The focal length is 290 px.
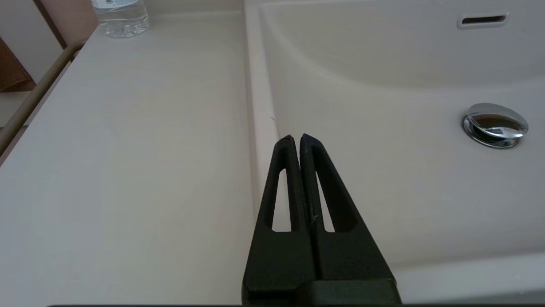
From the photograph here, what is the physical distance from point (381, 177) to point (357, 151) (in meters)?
0.042

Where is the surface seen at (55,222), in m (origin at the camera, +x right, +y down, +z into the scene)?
(-0.167, 0.053, 0.217)

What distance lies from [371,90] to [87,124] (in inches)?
13.91

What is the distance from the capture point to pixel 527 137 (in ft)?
1.196

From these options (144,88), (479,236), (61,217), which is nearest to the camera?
(61,217)

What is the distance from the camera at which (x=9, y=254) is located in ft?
0.659

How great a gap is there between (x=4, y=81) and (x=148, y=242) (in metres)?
0.519

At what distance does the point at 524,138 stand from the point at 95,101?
51.9 cm

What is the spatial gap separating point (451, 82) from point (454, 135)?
0.092 metres

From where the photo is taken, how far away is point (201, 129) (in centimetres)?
28.1

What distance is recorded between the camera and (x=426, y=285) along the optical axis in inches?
5.33

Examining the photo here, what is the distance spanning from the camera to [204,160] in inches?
10.07

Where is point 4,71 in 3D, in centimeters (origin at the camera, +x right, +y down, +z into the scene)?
(-46.3, -14.1, 49.4)

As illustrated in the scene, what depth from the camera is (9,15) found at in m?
0.445

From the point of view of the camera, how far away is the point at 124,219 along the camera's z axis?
218 millimetres

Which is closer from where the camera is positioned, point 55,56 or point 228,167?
point 228,167

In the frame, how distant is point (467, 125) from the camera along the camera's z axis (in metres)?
0.376

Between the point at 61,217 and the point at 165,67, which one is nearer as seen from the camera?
the point at 61,217

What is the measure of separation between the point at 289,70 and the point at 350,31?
9.3cm

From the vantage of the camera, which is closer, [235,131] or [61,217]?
[61,217]

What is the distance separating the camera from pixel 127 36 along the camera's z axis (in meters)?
0.409

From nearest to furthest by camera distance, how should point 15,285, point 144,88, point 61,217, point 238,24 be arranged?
1. point 15,285
2. point 61,217
3. point 144,88
4. point 238,24

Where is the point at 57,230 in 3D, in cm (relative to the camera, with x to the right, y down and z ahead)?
(-16.2, 5.8, 21.3)
